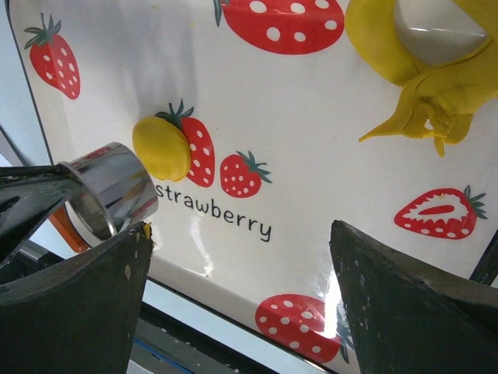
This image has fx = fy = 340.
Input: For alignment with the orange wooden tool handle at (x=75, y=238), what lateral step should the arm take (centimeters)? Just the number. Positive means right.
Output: -18.6
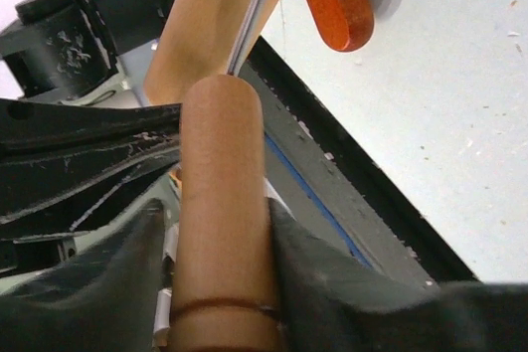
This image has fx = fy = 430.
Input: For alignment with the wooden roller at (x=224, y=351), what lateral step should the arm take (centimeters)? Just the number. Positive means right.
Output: 0.3
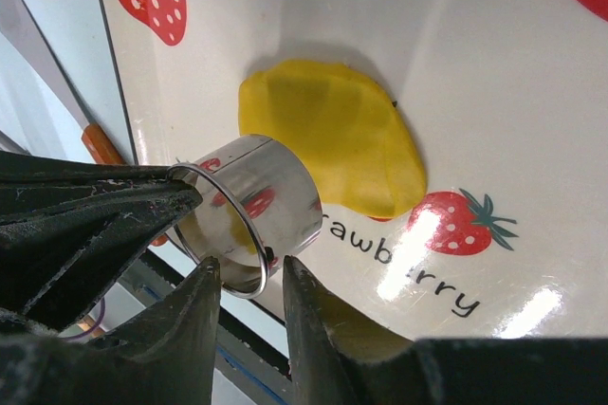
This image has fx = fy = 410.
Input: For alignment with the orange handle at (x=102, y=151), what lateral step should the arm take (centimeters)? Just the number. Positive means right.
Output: -12.6
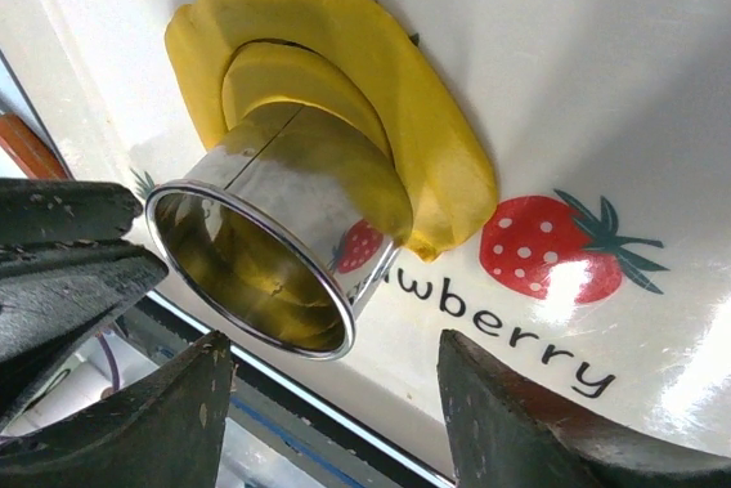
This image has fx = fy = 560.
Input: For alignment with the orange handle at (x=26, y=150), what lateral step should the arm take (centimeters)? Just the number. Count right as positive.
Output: -16.6
